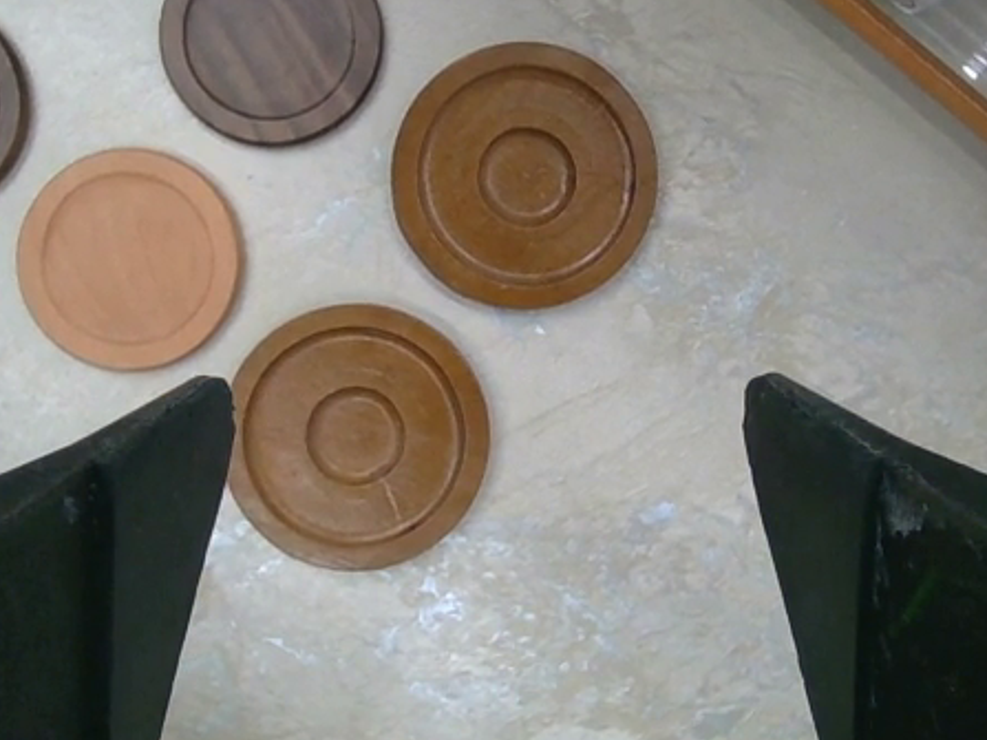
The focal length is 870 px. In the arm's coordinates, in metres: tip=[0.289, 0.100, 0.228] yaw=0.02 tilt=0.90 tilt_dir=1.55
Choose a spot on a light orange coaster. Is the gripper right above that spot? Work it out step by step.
Light orange coaster: pixel (129, 244)
Going straight down, the gripper lands at: (462, 340)
Error right in the image ≈ -0.136 m
Error up in the image ≈ 0.040 m
Image right, in the arm's axes = (cos(yaw), sin(yaw)) = (cos(0.02), sin(0.02)) = (1.000, 0.020)
Image up, in the arm's axes = (-sin(yaw), cos(yaw)) = (-0.020, 1.000)
Move = error right * image right + error up * image up = -0.136 * (1.000, 0.020) + 0.040 * (-0.020, 1.000) = (-0.137, 0.037) m
New position = tip + move = (0.289, 0.100) + (-0.137, 0.037) = (0.152, 0.137) m
Distance to move = sqrt((-0.137)^2 + 0.037^2) = 0.142 m
Lined up (within 0.02 m)? 0.142 >= 0.02, so no
